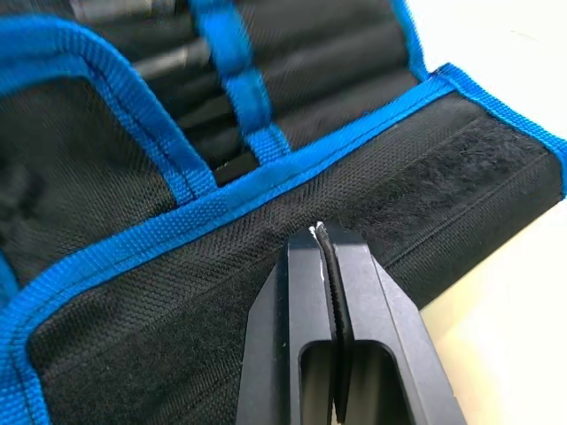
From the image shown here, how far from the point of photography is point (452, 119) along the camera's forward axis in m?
0.117

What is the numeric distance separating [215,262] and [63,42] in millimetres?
67

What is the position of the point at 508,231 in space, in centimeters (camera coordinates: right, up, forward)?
(6.9, -0.7, 10.5)

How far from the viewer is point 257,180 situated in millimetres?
102

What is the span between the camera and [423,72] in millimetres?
127

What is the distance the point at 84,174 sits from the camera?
3.83 inches

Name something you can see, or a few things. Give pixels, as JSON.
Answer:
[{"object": "tweezers", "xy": [172, 61]}]

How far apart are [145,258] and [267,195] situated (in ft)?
0.123

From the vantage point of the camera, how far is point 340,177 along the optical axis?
4.16 inches

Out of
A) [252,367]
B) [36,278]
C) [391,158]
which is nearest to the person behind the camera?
[252,367]

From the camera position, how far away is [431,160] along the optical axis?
110 mm

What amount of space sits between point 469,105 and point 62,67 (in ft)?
0.418

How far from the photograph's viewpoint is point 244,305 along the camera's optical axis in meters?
0.084

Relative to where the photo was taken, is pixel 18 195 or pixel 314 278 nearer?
pixel 314 278

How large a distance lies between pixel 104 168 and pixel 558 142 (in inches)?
5.60

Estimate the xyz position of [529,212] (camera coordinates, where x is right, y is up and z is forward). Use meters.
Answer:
(0.077, -0.001, 0.107)

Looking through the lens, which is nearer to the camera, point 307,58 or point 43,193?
point 43,193

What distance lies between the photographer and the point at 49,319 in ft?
0.262
